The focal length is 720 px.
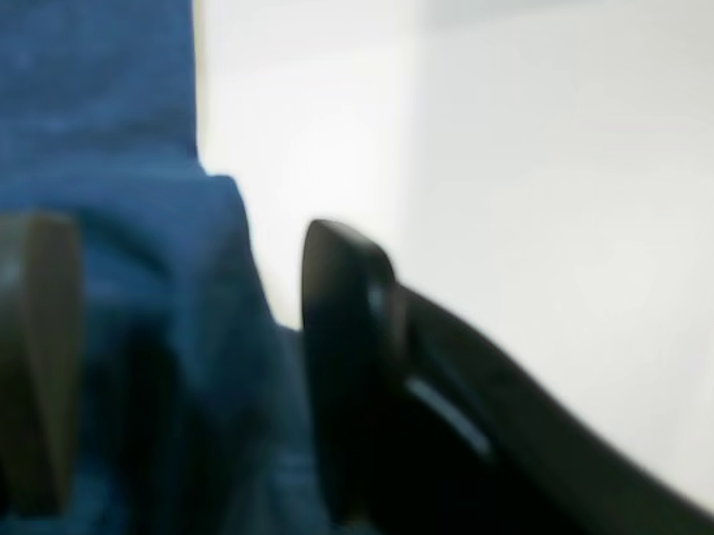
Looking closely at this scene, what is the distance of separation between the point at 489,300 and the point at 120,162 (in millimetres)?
103

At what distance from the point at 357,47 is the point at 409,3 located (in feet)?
0.079

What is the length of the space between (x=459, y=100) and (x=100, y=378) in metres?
0.133

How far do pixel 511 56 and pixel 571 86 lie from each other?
20 millimetres

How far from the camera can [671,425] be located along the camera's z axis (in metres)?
0.212

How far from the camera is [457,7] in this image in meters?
0.230

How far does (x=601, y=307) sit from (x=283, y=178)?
0.094 metres

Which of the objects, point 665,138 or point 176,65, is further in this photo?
point 665,138

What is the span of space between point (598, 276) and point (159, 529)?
142 millimetres

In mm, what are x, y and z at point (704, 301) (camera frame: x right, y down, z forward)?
(94, 11, 230)

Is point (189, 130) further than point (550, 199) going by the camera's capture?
No

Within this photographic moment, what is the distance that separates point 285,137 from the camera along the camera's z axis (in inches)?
7.64

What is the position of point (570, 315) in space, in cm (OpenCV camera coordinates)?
(5.5, 1.4, 21.0)

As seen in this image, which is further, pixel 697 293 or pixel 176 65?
pixel 697 293

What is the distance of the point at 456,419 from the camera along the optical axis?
7.8 cm

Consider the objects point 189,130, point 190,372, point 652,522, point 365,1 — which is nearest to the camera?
point 652,522

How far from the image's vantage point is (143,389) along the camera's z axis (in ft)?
0.454

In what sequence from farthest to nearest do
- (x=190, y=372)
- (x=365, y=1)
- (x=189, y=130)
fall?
(x=365, y=1)
(x=189, y=130)
(x=190, y=372)

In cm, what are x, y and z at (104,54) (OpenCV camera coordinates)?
(-6.5, -5.5, 17.9)

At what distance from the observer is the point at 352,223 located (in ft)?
0.635

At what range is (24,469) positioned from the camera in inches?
3.19

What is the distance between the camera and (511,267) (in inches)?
8.20

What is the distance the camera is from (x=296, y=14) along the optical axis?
20.7cm
